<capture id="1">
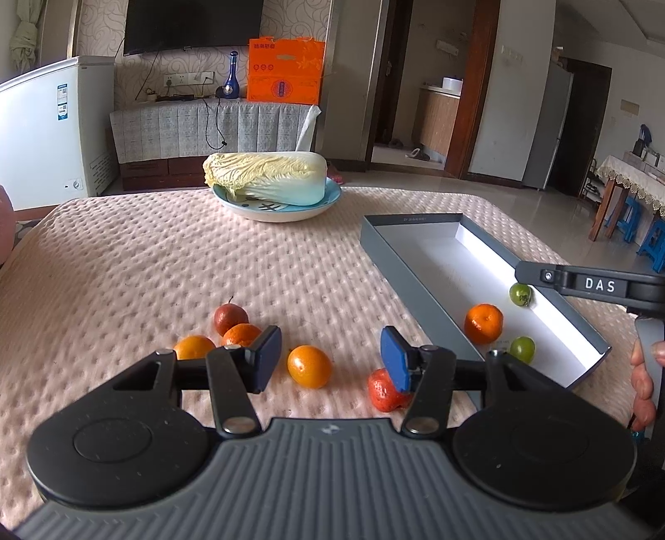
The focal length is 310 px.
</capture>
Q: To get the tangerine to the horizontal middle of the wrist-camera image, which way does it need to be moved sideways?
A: Left
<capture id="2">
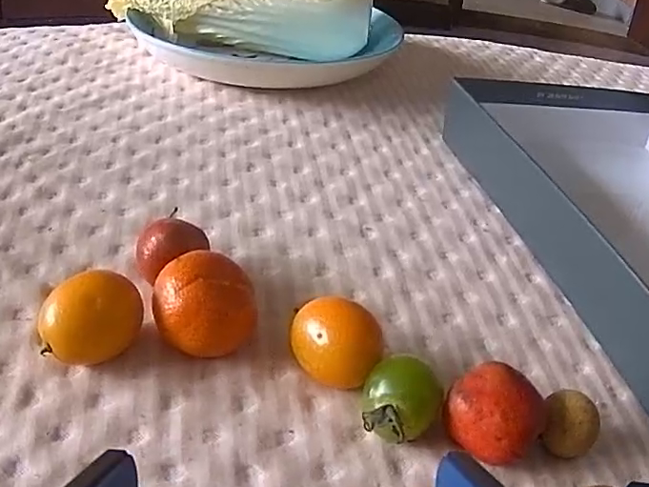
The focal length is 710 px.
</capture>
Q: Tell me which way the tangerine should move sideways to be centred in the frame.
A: Right
